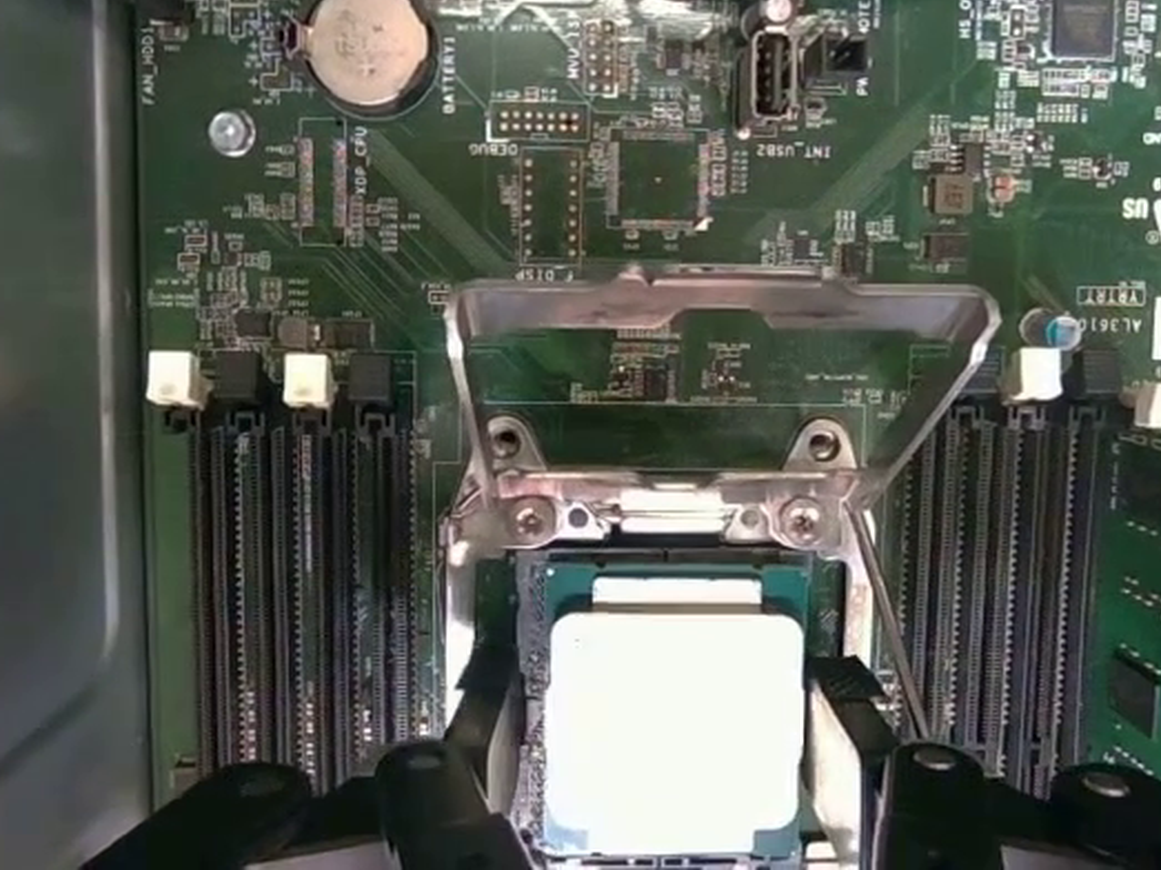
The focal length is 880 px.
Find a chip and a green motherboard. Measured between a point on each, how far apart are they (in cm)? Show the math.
Chip: pixel (1084, 14), depth: about 15.4 cm
Green motherboard: pixel (1000, 125), depth: about 15.5 cm
Offset across the image: about 2.4 cm
Depth offset = 15.5 - 15.4 = 0.1 cm
Straight-line distance = sqrt(offset across the image^2 + depth offset^2) = sqrt(2.4^2 + 0.1^2) = 2.4 cm
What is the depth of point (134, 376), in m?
0.150
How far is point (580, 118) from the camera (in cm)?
15.2
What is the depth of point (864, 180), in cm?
15.4
